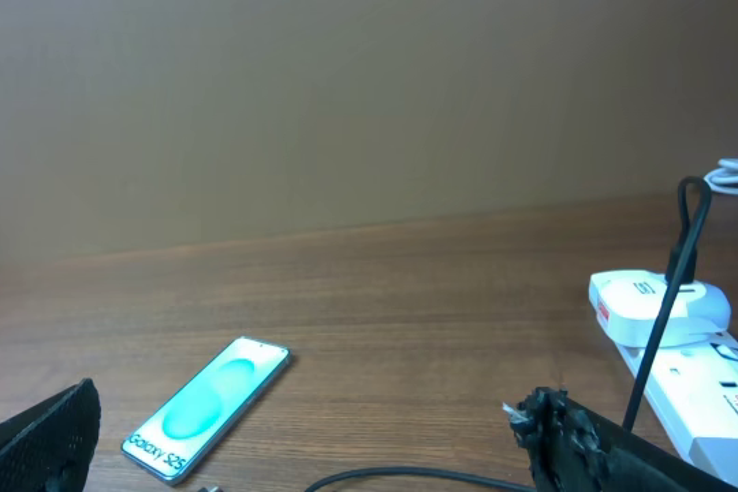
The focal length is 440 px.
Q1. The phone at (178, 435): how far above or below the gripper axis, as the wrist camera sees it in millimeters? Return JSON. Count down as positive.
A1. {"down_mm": 200}

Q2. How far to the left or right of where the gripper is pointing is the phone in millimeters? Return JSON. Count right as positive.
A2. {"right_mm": -103}

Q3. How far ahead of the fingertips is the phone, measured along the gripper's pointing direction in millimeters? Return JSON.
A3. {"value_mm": 172}

